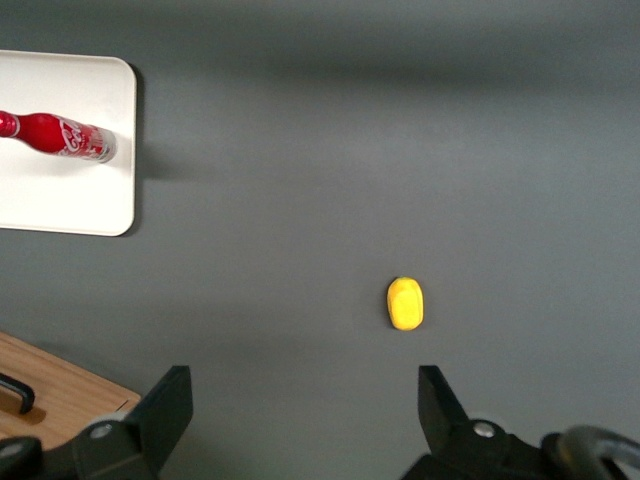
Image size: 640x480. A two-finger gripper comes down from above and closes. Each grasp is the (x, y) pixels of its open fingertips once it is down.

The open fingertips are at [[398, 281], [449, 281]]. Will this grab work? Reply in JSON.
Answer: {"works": false, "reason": "finger_hits_object"}

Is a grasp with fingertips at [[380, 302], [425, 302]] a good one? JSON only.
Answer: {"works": true}

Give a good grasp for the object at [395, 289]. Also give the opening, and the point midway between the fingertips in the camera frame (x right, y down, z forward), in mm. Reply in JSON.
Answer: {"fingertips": [[380, 302], [425, 299]], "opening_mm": 69, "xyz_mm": [118, 92, 584]}

